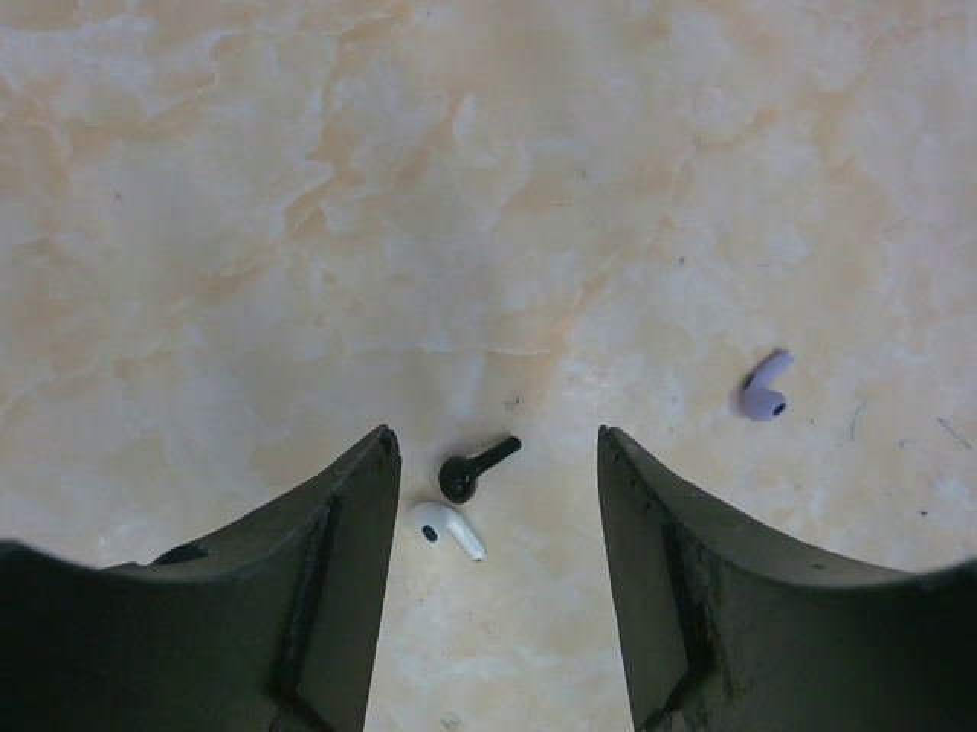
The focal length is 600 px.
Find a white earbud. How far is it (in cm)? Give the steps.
Location: (432, 519)
Edges: (409, 511), (479, 541)
Apparent size = √((479 − 409)² + (541 − 511)²) = 76 px
True size ≈ 2.8 cm
Depth = focal length × true size / apparent size = 600 × 2.8 / 76 = 22.1 cm
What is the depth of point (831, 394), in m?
0.251
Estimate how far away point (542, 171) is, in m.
0.218
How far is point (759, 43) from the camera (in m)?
0.235
